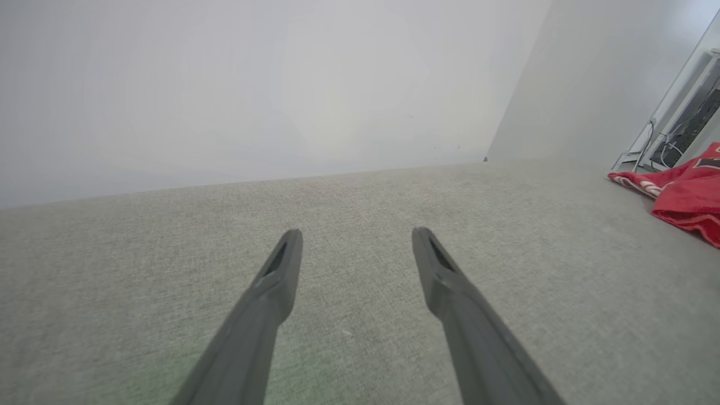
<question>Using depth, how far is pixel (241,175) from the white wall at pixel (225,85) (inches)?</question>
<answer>About 5.0 inches.</answer>
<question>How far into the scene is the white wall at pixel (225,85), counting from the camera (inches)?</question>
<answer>About 13.4 inches.</answer>
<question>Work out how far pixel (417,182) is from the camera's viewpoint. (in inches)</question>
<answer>About 11.8 inches.</answer>
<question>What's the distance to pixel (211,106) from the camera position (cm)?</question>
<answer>About 34.4 centimeters.</answer>
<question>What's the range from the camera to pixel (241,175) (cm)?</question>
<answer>About 40.3 centimeters.</answer>
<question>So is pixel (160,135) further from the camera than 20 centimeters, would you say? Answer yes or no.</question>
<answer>Yes.</answer>
